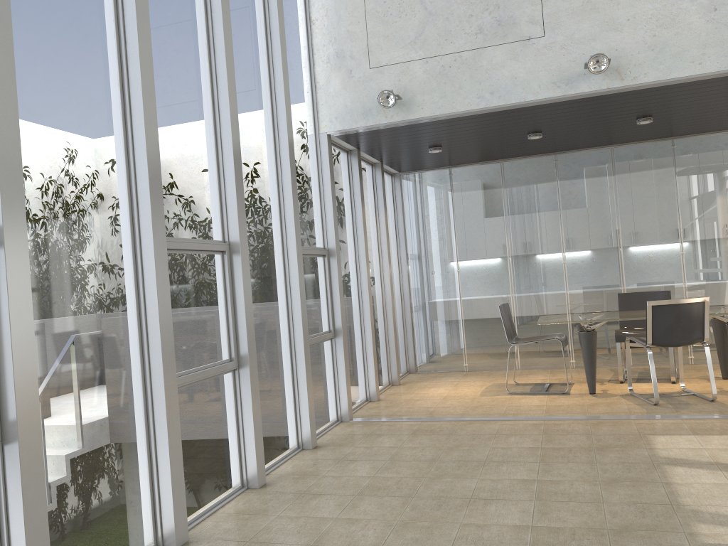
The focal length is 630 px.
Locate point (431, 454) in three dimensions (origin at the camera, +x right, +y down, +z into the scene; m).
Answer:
(0.49, 1.32, 4.57)

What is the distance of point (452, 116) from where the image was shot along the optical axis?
5.59 metres

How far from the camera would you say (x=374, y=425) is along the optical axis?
562cm

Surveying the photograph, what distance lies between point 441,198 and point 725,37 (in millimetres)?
3967

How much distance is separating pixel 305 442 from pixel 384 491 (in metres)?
1.27

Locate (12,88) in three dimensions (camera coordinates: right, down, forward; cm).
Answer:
(-138, -72, 247)

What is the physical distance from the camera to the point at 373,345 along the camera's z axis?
6751 millimetres

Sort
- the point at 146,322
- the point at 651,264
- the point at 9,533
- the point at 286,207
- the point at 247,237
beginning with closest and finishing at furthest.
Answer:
1. the point at 9,533
2. the point at 146,322
3. the point at 247,237
4. the point at 286,207
5. the point at 651,264

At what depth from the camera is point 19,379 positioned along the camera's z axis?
239 cm

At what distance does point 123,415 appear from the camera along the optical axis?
3.10 m

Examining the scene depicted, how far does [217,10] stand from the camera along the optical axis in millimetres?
4146

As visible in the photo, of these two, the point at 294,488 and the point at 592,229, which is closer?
the point at 294,488

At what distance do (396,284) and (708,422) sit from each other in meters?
4.25

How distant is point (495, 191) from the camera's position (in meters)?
8.14

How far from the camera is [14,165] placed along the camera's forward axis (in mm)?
2450

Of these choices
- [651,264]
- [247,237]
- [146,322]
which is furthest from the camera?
[651,264]

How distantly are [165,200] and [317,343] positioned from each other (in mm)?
2336

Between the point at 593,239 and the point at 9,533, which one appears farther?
the point at 593,239

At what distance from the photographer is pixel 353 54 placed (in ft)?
19.0

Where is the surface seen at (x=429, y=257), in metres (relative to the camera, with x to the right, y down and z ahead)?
(0.87, -0.20, 8.40)

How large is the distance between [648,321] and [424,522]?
323cm

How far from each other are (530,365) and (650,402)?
8.05ft
